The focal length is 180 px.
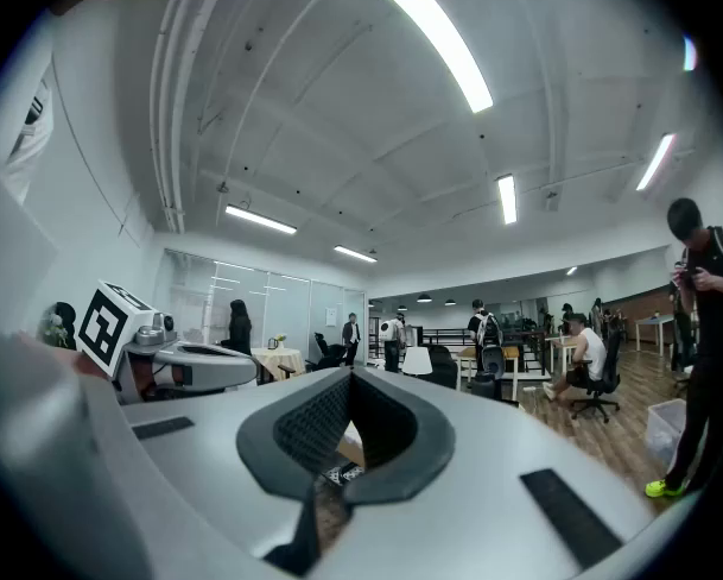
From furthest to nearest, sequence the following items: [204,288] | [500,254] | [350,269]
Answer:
[350,269] → [500,254] → [204,288]

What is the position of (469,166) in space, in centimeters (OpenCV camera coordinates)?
(182.0, -202.9, 238.0)

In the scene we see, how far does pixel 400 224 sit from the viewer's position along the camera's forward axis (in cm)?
431.7

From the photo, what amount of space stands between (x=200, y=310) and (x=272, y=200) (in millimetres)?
2600

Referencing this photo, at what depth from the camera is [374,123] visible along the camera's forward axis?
6.079 ft

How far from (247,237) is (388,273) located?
4.019 meters

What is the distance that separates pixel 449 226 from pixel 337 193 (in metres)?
2.907

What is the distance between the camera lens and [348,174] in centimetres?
278.2

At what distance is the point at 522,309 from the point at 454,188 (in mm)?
4870

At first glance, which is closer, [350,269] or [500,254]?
[500,254]

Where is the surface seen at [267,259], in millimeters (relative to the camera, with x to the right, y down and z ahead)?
(-2140, -682, 3783)

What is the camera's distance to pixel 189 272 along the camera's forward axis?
103.63 inches

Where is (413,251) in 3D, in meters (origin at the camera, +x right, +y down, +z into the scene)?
(1.509, -1.106, 5.012)

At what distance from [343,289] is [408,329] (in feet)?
7.413

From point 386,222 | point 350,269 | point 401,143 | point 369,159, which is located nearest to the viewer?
point 401,143

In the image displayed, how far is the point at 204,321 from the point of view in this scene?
2.743 meters

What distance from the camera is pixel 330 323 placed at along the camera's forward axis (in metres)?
4.790

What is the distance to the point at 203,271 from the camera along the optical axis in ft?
9.255

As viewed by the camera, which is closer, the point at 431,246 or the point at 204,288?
the point at 204,288

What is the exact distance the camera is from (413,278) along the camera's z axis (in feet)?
16.140

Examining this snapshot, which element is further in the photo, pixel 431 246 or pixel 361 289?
pixel 361 289

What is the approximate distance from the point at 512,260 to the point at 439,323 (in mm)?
3801

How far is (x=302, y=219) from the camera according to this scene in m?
3.852
